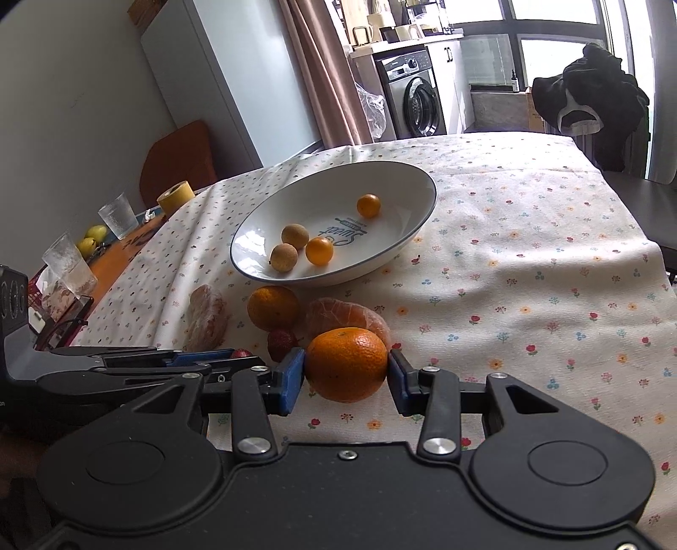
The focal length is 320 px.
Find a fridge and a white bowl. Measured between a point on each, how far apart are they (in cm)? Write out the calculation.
Fridge: at (224, 65), depth ≈ 83.8 cm
White bowl: at (320, 201), depth ≈ 37.0 cm
Offset in the image plane ≈ 74.5 cm
Depth offset = 83.8 - 37.0 = 46.8 cm
Straight-line distance = √(offset in the image plane² + depth offset²) = √(74.5² + 46.8²) = 88.0 cm
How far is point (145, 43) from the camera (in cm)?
89.7
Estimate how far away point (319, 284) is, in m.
0.240
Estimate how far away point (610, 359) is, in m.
0.141
